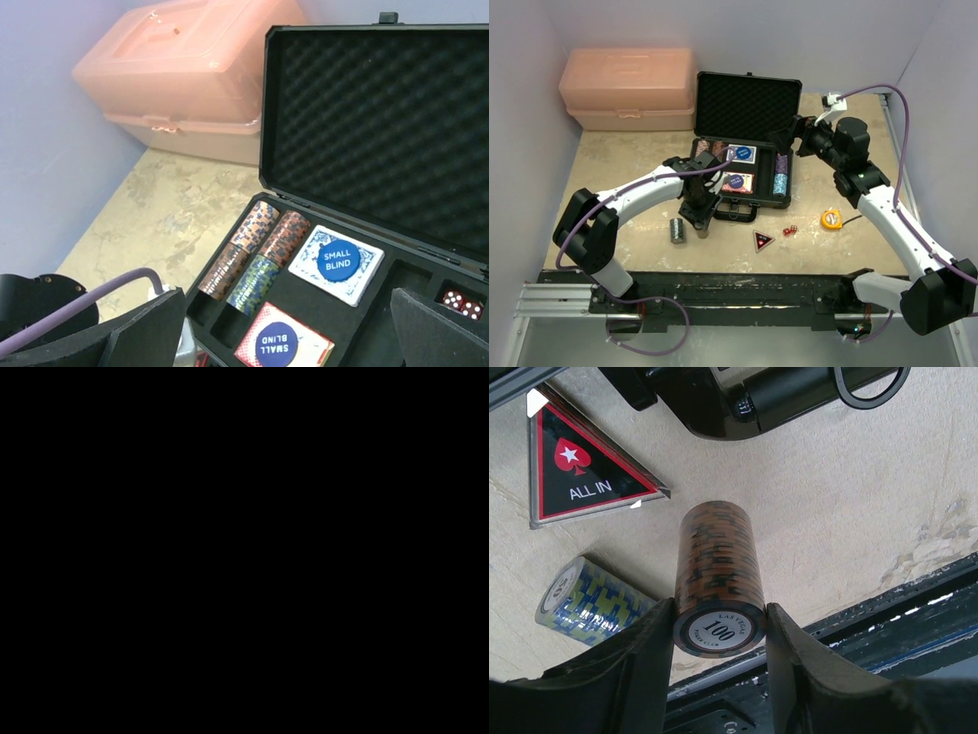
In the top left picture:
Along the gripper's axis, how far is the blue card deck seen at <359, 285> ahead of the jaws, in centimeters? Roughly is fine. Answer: Close to 13cm.
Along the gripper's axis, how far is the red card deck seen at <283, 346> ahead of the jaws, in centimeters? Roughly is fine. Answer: Close to 9cm.
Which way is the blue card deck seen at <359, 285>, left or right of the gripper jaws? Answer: Confirmed: right.
